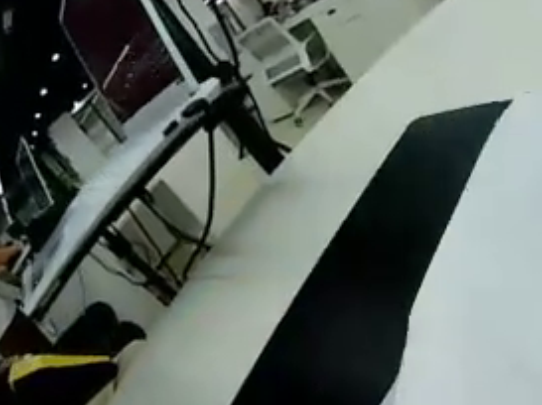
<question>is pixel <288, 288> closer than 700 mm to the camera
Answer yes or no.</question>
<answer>yes</answer>
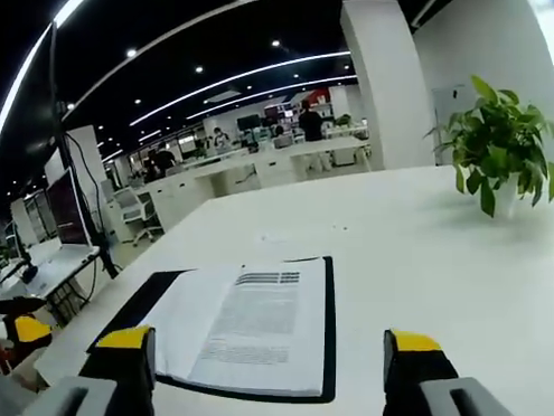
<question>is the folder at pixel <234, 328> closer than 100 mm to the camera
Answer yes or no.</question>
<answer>no</answer>
